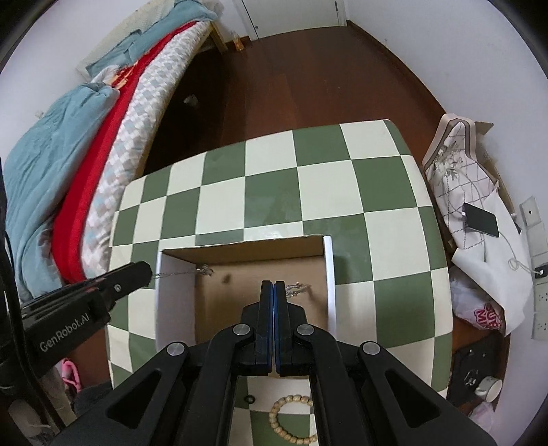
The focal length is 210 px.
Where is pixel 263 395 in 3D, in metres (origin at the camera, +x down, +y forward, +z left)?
(0.195, 0.200, 0.011)

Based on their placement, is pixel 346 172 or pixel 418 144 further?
pixel 418 144

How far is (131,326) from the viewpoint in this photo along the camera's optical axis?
27.6 centimetres

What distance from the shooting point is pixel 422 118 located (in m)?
0.718

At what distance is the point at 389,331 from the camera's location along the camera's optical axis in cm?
18.8

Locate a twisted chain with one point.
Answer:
[297, 287]

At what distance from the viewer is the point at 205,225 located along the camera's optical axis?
289 millimetres

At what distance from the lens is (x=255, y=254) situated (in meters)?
0.223

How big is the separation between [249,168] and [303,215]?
110mm

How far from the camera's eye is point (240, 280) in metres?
0.250

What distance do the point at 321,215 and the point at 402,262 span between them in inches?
4.41

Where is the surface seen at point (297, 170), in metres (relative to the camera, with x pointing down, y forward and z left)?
(-0.084, 0.276, -0.034)

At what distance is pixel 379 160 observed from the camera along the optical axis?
0.818 feet

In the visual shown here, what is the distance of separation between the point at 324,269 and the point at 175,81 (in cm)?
91.3

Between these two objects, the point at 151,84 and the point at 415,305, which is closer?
the point at 415,305

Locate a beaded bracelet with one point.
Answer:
(291, 420)

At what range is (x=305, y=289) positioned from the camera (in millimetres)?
226

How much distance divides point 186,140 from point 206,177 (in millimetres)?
930

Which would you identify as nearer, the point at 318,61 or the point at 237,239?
the point at 237,239
